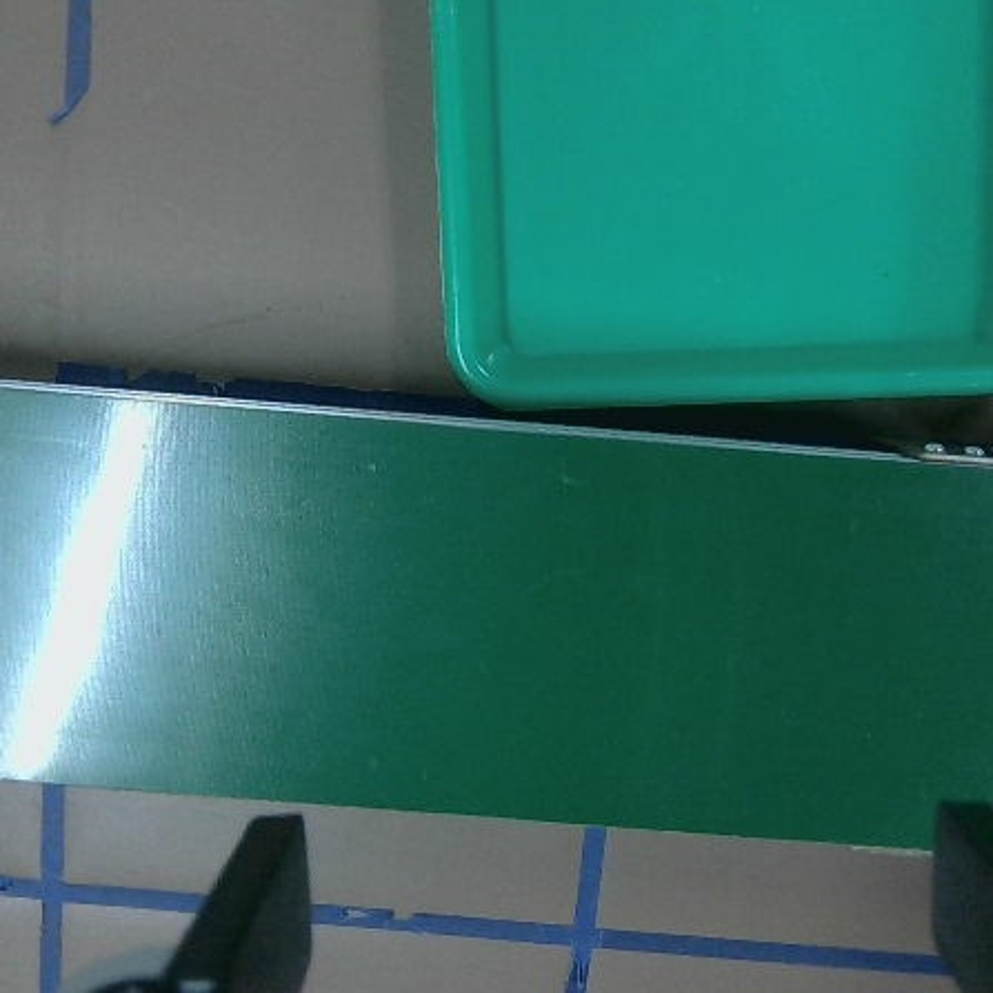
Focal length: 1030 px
- what's the in-plane offset to the green tray at <758, 161> from the tool tip's line
Answer in millimetres. Just the number. Count right and up as positive.
= 77, 150
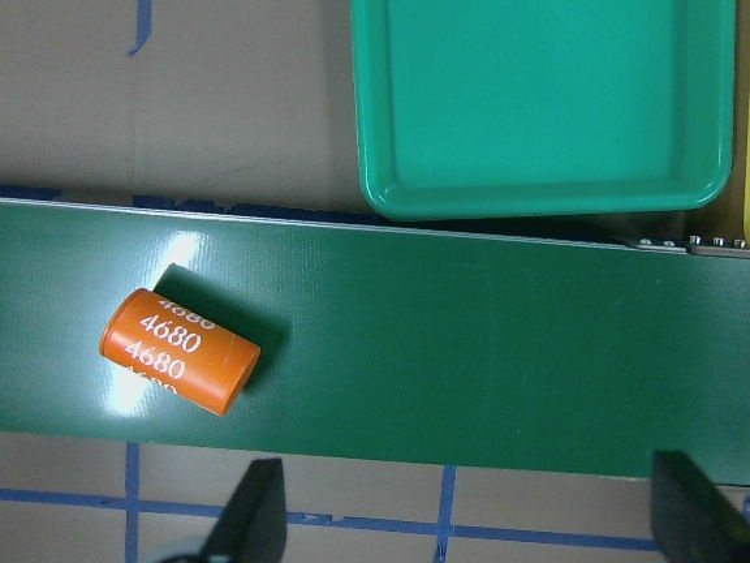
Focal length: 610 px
- what's the in-plane offset to the green tray at <542, 74> from the tool tip's line
Answer in millimetres. Just the number. Use signs: + is right and up.
= 73, 150
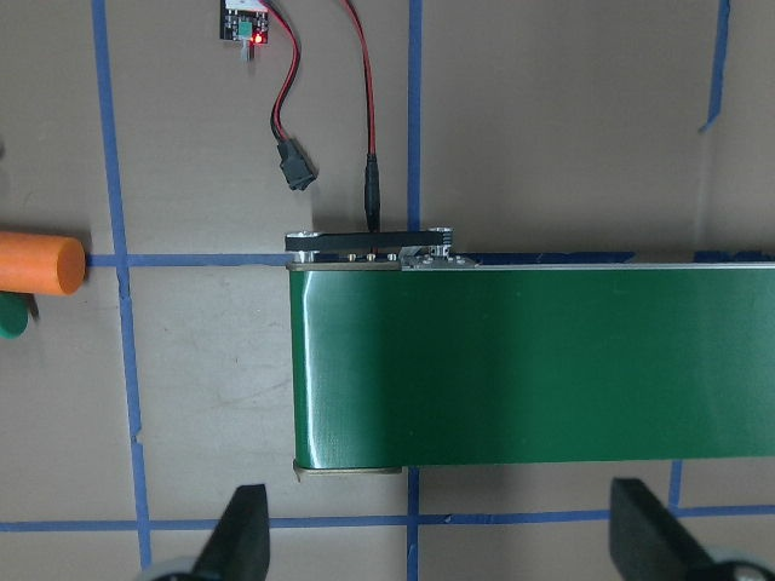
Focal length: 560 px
- what's the in-plane offset to the orange cylinder from the tool tip's line
Answer in millimetres. Just the number. Count right and up as positive.
= -275, 48
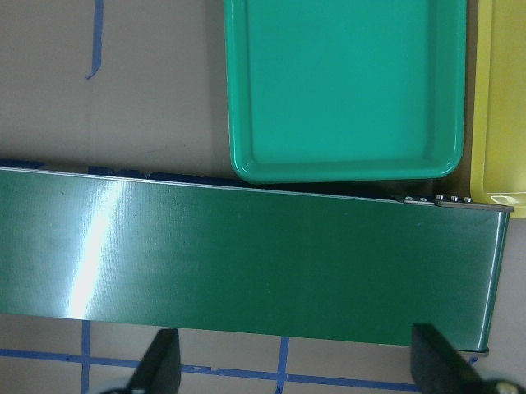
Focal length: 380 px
- what's the in-plane offset to the green tray at <346, 88> from the tool tip's line
Answer in millimetres. Just the number. Count right and up as positive.
= 78, 149
